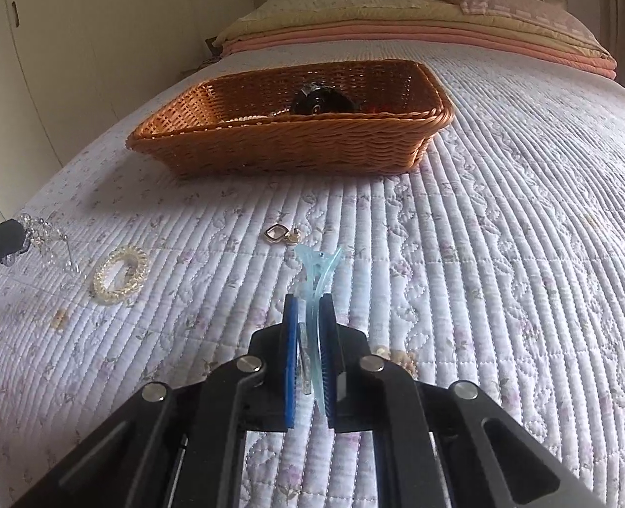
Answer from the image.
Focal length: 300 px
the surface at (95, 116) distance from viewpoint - 41 inches
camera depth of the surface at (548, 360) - 5 inches
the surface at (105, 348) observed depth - 6 inches
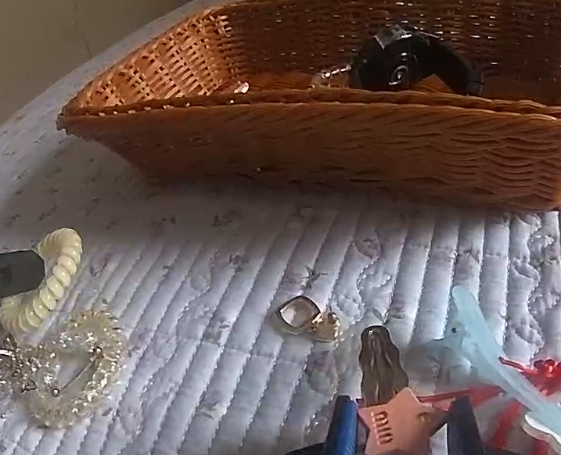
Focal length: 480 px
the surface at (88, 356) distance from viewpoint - 7 inches
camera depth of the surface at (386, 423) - 4 inches
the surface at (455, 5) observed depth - 11 inches
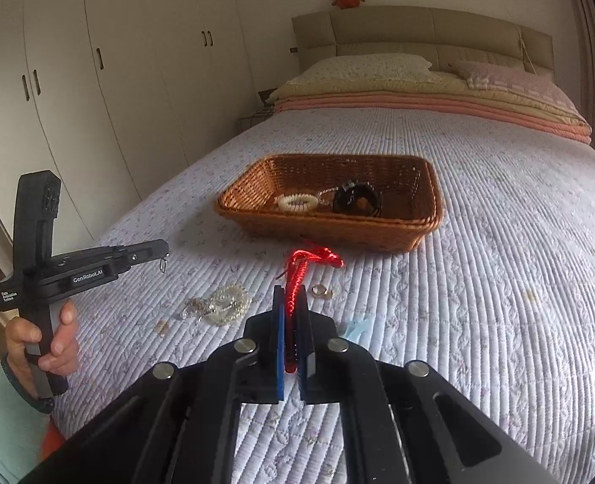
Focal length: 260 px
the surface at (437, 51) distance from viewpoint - 43 inches
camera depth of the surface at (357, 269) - 12 inches
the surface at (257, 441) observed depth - 6 inches
